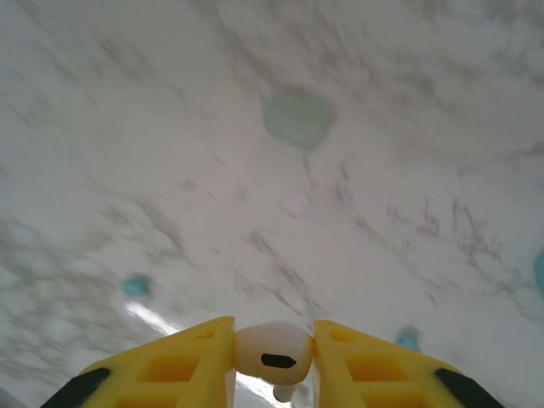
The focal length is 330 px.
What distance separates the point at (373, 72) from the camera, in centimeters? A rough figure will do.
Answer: 31cm.
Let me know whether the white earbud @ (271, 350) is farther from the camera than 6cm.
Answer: Yes.
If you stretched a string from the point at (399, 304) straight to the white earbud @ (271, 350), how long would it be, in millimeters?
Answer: 239mm.
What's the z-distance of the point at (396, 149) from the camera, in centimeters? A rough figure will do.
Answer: 30cm.
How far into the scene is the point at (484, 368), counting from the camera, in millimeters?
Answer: 272mm.
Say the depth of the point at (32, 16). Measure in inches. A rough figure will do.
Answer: 15in.
